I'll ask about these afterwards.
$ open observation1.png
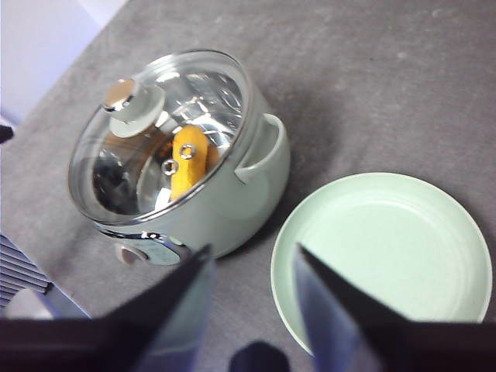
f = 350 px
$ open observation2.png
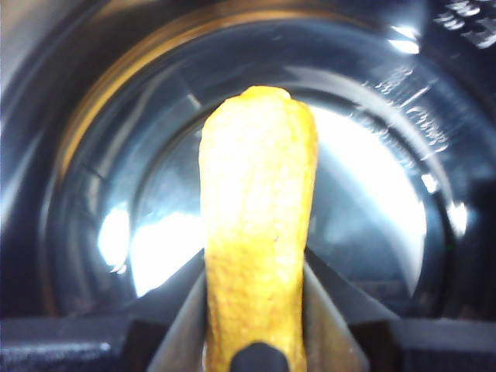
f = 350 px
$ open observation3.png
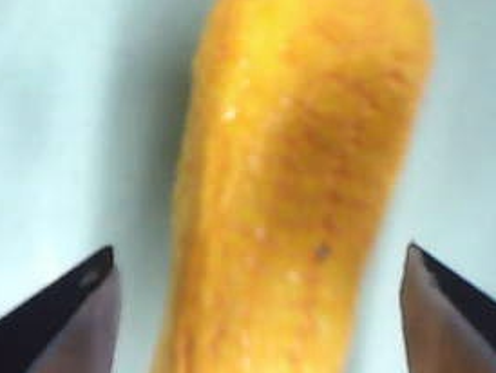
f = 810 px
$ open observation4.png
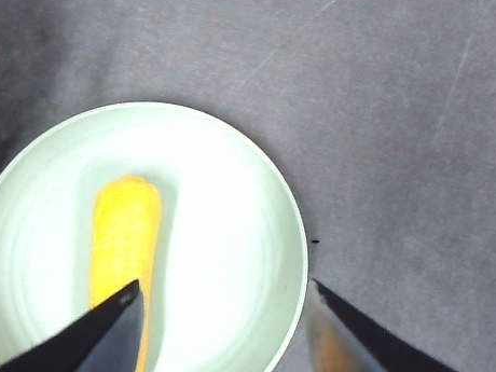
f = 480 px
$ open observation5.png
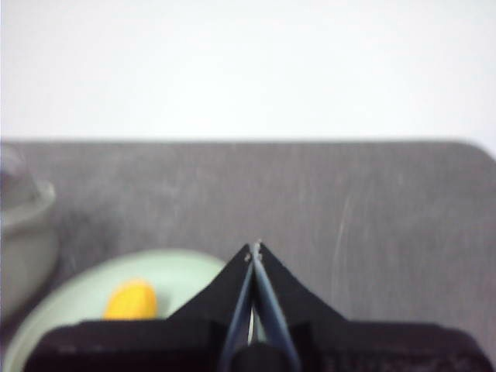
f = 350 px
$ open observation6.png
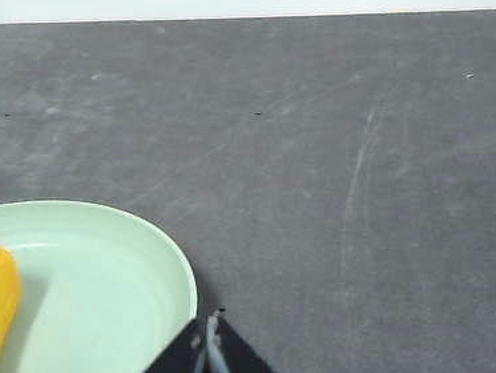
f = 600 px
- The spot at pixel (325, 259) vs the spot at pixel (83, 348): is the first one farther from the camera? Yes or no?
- yes
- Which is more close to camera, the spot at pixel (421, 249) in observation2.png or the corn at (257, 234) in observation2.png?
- the corn at (257, 234) in observation2.png
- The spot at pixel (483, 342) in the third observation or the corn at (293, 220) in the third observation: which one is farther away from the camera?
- the corn at (293, 220) in the third observation
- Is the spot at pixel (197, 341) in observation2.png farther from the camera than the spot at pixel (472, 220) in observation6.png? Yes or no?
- no
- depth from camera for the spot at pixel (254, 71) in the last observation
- roughly 0.612 m
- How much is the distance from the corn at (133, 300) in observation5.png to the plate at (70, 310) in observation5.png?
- roughly 0.080 m
